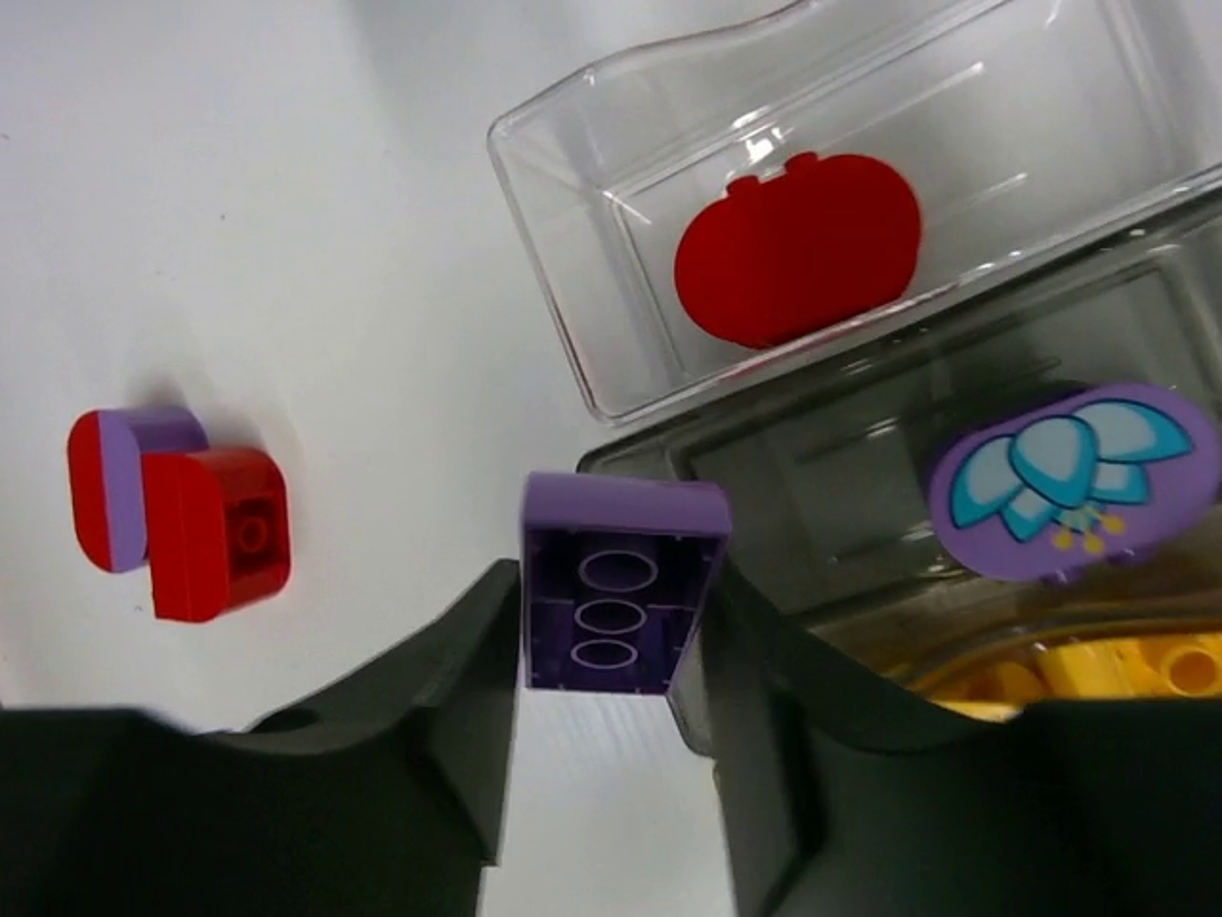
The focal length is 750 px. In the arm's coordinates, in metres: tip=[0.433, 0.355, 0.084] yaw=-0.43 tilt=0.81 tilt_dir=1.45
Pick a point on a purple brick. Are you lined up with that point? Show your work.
Purple brick: at (621, 553)
Going straight down, the gripper lands at: (610, 576)
Offset right in the image ≈ 0.012 m
Offset up in the image ≈ 0.011 m
Image right, in the arm's axes = (cos(yaw), sin(yaw)) = (cos(-0.43), sin(-0.43)) = (0.909, -0.417)
Image up, in the arm's axes = (-sin(yaw), cos(yaw)) = (0.417, 0.909)
Move = offset right × image right + offset up × image up = 0.012 × (0.909, -0.417) + 0.011 × (0.417, 0.909) = (0.015, 0.005) m
Goal = tip + move = (0.433, 0.355) + (0.015, 0.005) = (0.448, 0.360) m
Distance to move = √(0.015² + 0.005²) = 0.016 m
Lined up (within 0.02 m)? 0.016 < 0.02, so yes
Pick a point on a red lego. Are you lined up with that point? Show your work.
Red lego: at (218, 501)
Going straight down, the gripper lands at: (610, 576)
Offset right in the image ≈ -0.170 m
Offset up in the image ≈ -0.001 m
Image right, in the arm's axes = (cos(yaw), sin(yaw)) = (cos(-0.43), sin(-0.43)) = (0.909, -0.417)
Image up, in the arm's axes = (-sin(yaw), cos(yaw)) = (0.417, 0.909)
Move = offset right × image right + offset up × image up = -0.170 × (0.909, -0.417) + (-0.001) × (0.417, 0.909) = (-0.155, 0.070) m
Goal = tip + move = (0.433, 0.355) + (-0.155, 0.070) = (0.278, 0.425) m
Distance to move = √((-0.155)² + 0.070²) = 0.170 m
Lined up (within 0.02 m)? 0.170 ≥ 0.02, so no
